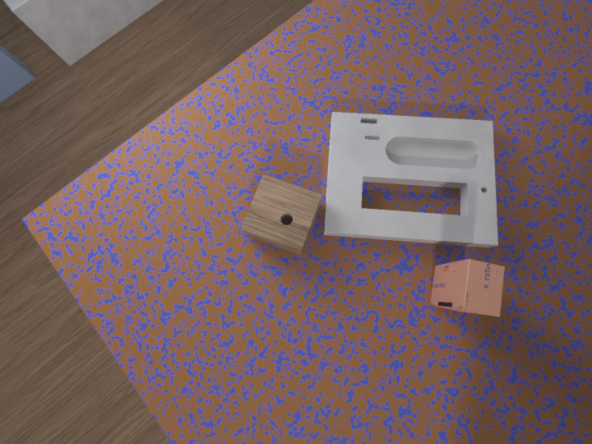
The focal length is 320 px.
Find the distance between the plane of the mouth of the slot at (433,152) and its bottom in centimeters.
1
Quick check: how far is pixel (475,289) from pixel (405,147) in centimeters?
19
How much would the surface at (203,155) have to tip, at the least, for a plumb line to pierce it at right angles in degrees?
0
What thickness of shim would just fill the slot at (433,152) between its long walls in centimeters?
4
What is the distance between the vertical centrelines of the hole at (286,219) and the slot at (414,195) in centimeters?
15
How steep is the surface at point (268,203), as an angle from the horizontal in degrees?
0
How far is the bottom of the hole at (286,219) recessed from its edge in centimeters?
2
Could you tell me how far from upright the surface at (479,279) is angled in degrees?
90
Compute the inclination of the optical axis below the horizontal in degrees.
78
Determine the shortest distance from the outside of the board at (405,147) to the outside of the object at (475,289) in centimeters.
3
